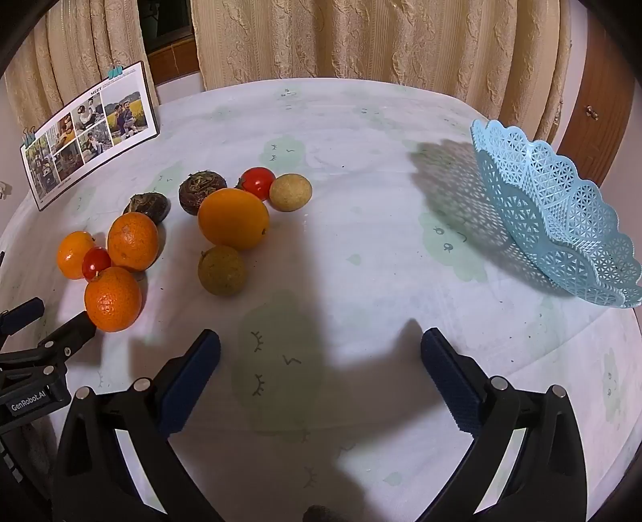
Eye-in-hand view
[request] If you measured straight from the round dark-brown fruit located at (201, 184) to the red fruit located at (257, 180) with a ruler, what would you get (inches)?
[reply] 1.7 inches
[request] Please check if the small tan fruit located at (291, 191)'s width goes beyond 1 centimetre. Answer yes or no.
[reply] Yes
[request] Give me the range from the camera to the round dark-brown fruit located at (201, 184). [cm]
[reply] 15.8 centimetres
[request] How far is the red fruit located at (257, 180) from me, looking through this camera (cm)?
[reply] 15.6 centimetres
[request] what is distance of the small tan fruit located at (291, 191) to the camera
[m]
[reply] 0.150 metres
